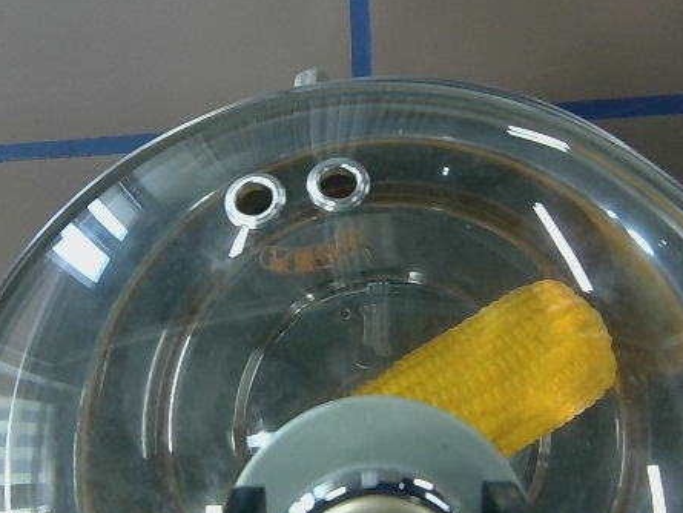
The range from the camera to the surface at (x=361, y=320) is 25.4 centimetres.
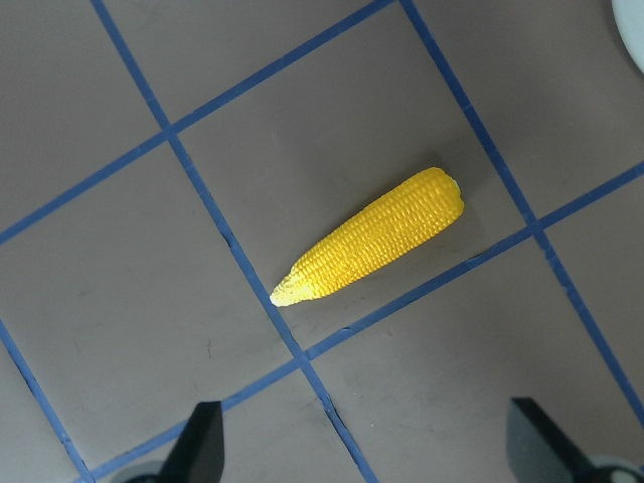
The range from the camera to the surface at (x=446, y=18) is 40.0 centimetres.
